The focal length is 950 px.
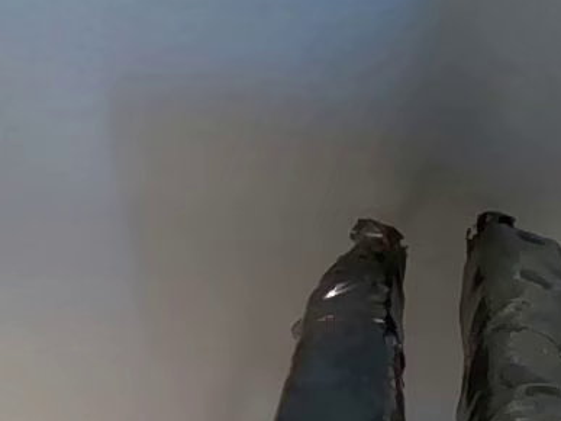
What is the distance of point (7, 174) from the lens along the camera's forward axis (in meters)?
0.137

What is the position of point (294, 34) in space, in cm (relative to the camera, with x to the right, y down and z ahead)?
(0.2, -2.1, 11.8)

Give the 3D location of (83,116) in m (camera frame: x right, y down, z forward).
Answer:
(-0.026, -0.012, 0.129)

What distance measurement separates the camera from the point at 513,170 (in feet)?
0.413

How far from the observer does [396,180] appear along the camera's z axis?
129mm

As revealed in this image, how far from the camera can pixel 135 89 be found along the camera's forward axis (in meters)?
0.125

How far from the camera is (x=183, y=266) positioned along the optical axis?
14.3cm

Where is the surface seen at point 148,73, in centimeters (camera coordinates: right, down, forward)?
(-1.7, -1.7, 12.4)

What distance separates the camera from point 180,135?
129 mm

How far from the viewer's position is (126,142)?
0.428ft

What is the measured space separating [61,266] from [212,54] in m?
0.045

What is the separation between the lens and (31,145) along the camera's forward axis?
0.133 m

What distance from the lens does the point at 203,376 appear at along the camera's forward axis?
0.516 ft
